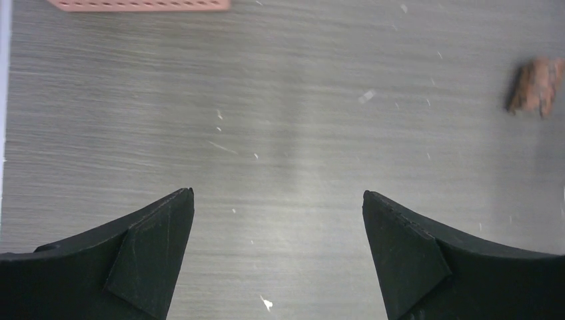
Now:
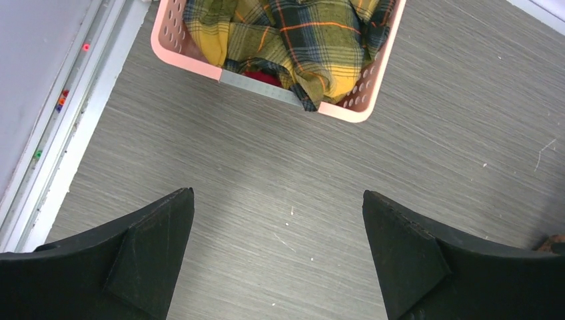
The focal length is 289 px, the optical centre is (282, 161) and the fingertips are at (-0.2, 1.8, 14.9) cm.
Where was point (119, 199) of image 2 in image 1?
[54, 154]
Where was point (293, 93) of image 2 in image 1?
out of view
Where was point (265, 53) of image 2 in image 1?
out of view
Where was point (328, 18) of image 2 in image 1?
out of view
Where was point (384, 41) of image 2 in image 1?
out of view
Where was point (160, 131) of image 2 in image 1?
[68, 78]
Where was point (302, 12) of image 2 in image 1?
out of view
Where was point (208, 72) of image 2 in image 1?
out of view
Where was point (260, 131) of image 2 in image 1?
[161, 48]
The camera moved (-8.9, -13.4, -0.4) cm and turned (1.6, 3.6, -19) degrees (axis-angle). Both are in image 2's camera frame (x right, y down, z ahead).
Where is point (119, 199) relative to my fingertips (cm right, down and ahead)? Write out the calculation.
Match in image 1: (54, 154)
Lens distortion: small
Without the rotation = (54, 154) rotated by (-1.6, -3.6, 19) degrees = (39, 81)
Disparity in y = 81 - 199 = -118 px
Pixels from centre = 81 - 161 = -80 px
Depth = (focal length · move down - pixels from centre · move ahead) / disparity = (289 · (-13.4) - (-80) · (-0.4)) / (-118) = (-3872.6 - 32) / (-118) = -3904.6 / (-118) = 33.1 cm
Right of the camera = (x - centre x) · depth / focal length = (119 - 282) · 33.1 / 289 = -18.7 cm
Down from the camera = (y - centre y) · depth / focal length = (199 - 161) · 33.1 / 289 = 4.4 cm
From the fingertips = (right, down, depth) - fingertips = (-18.7, 4.4, 33.1) - (-0.2, 1.8, 14.9) = (-18.5, 2.6, 18.2) cm
Between the fingers? no
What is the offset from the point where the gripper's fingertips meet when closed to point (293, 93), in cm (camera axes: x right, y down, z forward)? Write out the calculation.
Match in image 1: out of view, so can't triangulate
Depth ≈ 26.0 cm
Right of the camera = (x - centre x) · depth / focal length = (293 - 282) · 26.0 / 289 = 1.0 cm
Down from the camera = (y - centre y) · depth / focal length = (93 - 161) · 26.0 / 289 = -6.1 cm
From the fingertips = (right, down, depth) - fingertips = (1.0, -6.1, 26.0) - (-0.2, 1.8, 14.9) = (1.2, -7.9, 11.1) cm
Between the fingers? no
